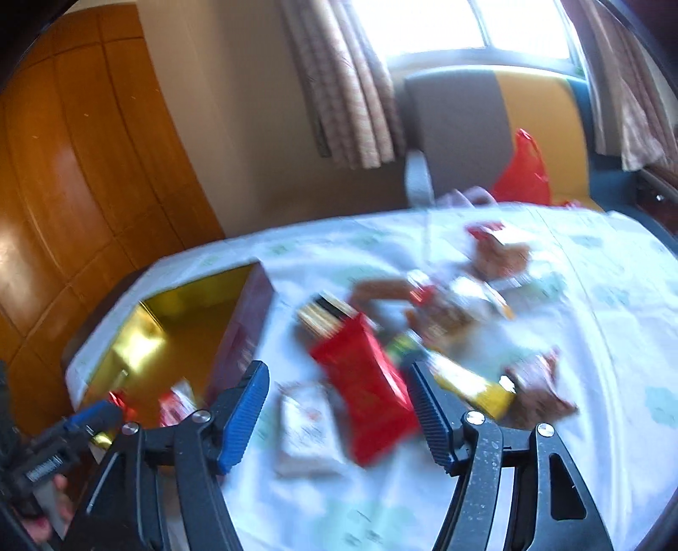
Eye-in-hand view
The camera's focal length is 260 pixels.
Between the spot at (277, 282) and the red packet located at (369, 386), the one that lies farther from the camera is the spot at (277, 282).
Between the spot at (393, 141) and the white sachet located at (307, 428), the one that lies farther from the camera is the spot at (393, 141).
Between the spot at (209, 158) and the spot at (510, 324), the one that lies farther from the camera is the spot at (209, 158).
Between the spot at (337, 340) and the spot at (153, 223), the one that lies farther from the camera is the spot at (153, 223).
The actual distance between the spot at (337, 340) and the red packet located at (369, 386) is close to 56 millimetres.
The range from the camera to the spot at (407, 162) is 783 millimetres.
